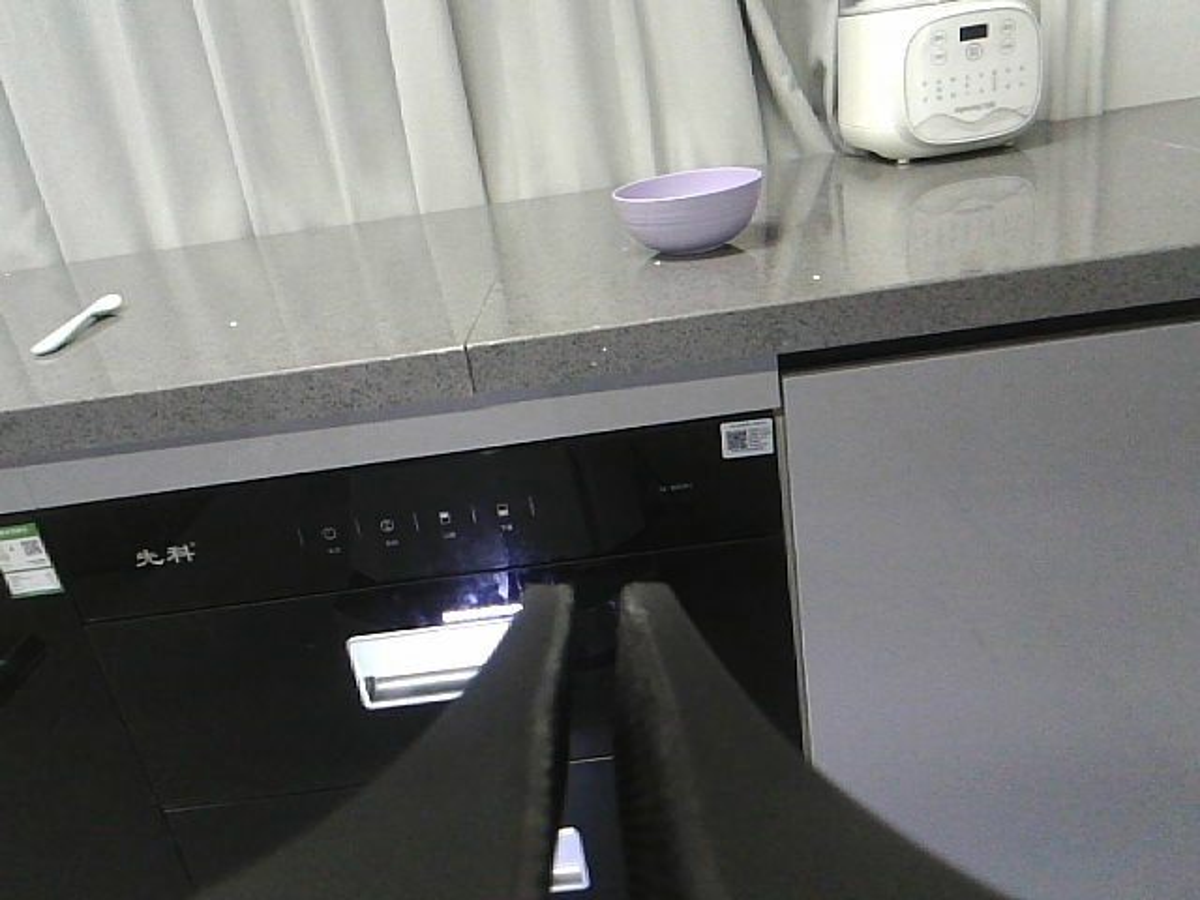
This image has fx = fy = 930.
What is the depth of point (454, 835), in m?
0.07
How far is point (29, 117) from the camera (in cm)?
123.1
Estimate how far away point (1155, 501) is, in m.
0.73
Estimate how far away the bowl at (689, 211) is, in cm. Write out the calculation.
Physical size: about 11.5 cm
Edge pixels: (625, 225), (758, 198)
Apparent size = sqrt((758 - 625)^2 + (225 - 198)^2) = 136 px
Distance from the camera = focal length * physical size / apparent size = 930 * 11.5 / 136 = 78.6 cm
